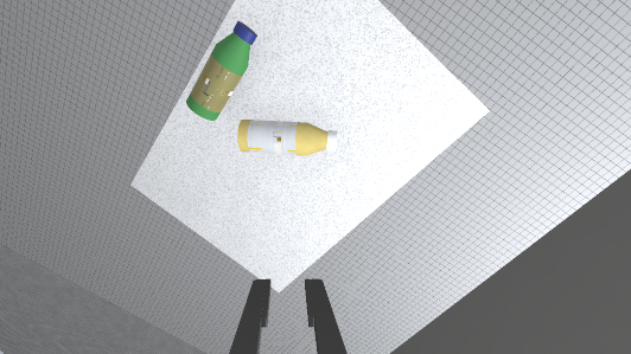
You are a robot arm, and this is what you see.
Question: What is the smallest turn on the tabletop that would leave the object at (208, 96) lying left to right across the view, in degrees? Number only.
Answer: 52

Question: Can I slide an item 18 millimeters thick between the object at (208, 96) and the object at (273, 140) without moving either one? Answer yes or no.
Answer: yes

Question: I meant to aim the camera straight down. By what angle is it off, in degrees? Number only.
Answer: 22

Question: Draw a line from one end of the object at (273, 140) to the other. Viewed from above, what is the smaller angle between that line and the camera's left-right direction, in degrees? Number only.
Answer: 3

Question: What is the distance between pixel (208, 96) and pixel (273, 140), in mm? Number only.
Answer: 108

